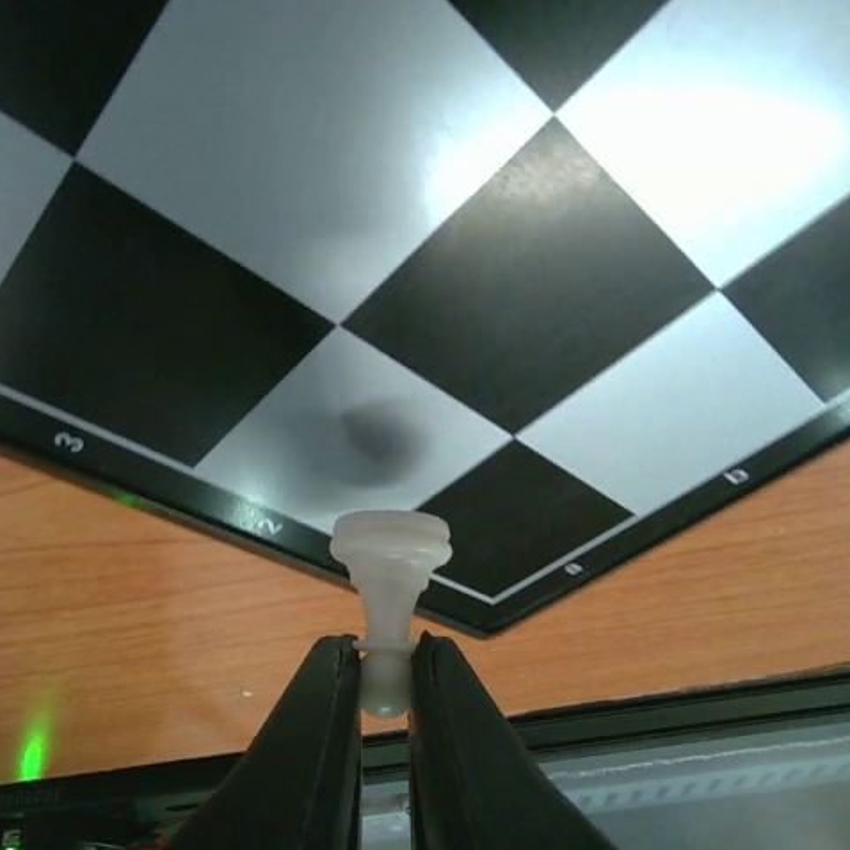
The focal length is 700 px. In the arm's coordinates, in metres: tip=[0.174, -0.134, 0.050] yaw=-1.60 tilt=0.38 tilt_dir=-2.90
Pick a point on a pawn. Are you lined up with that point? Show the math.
Pawn: at (392, 552)
Spot straight below the gripper: (370, 534)
Offset right in the image ≈ 0.002 m
Offset up in the image ≈ 0.017 m, ignoring height (the point only appears below the landing spot because of the viewpoint)
Image right, in the arm's axes = (cos(yaw), sin(yaw)) = (cos(-1.60), sin(-1.60)) = (-0.029, -1.000)
Image up, in the arm's axes = (-sin(yaw), cos(yaw)) = (1.000, -0.029)
Move = offset right × image right + offset up × image up = 0.002 × (-0.029, -1.000) + 0.017 × (1.000, -0.029) = (0.017, -0.002) m
New position = tip + move = (0.174, -0.134) + (0.017, -0.002) = (0.191, -0.136) m
Distance to move = √(0.017² + (-0.002)²) = 0.017 m
Lined up (within 0.02 m)? 0.017 < 0.02, so yes
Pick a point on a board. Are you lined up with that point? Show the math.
Board: at (543, 272)
Spot straight below the gripper: (370, 534)
Offset right in the image ≈ 0.020 m
Offset up in the image ≈ 0.050 m
Image right, in the arm's axes = (cos(yaw), sin(yaw)) = (cos(-1.60), sin(-1.60)) = (-0.029, -1.000)
Image up, in the arm's axes = (-sin(yaw), cos(yaw)) = (1.000, -0.029)
Move = offset right × image right + offset up × image up = 0.020 × (-0.029, -1.000) + 0.050 × (1.000, -0.029) = (0.049, -0.021) m
New position = tip + move = (0.174, -0.134) + (0.049, -0.021) = (0.223, -0.155) m
Distance to move = √(0.049² + (-0.021)²) = 0.053 m
Lined up (within 0.02 m)? 0.053 ≥ 0.02, so no
